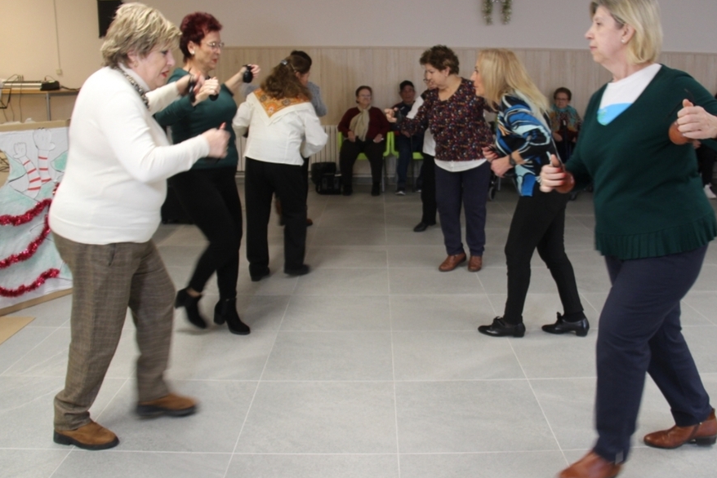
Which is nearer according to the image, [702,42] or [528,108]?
[528,108]

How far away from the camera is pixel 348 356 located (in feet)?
10.6

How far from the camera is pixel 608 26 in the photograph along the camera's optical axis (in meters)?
1.96

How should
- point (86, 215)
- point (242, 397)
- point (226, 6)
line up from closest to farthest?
point (86, 215)
point (242, 397)
point (226, 6)

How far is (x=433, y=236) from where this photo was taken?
218 inches

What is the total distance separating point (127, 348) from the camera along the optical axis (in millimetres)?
3312

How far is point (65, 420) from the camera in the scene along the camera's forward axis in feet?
7.97

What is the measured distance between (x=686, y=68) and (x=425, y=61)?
5.30m

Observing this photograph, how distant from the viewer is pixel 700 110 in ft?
5.69

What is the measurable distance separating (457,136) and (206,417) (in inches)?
93.8

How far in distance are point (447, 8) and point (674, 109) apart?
6.57 m

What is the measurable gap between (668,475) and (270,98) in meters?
2.79

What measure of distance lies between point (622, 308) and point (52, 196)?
316 cm

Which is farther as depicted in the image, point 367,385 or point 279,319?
point 279,319

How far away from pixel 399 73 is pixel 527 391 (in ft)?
19.3

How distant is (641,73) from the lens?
6.39ft

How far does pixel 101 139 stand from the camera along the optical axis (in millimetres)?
2182

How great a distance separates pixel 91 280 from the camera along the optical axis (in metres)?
2.29

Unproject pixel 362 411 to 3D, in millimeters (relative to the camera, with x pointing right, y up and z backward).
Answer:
(18, -671, -2696)

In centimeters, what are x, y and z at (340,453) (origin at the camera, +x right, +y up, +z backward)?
(-6, -74, -240)

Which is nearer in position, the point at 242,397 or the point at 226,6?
the point at 242,397

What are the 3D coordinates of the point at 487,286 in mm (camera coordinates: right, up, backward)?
(792, -294, -4236)

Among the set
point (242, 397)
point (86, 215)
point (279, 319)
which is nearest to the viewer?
point (86, 215)
